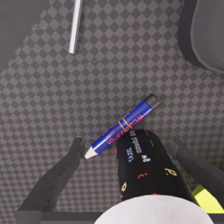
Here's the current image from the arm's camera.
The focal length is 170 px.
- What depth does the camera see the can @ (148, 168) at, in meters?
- Roughly 0.159 m.
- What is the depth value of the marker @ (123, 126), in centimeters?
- Roughly 21.4 cm.
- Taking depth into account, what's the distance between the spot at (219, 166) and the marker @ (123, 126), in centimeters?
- Roughly 17.1 cm.
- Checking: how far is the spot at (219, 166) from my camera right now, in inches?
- Roughly 10.5 in.
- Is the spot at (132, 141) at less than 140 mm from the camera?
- No.
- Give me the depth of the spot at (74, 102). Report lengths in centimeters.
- Roughly 21.7 cm.
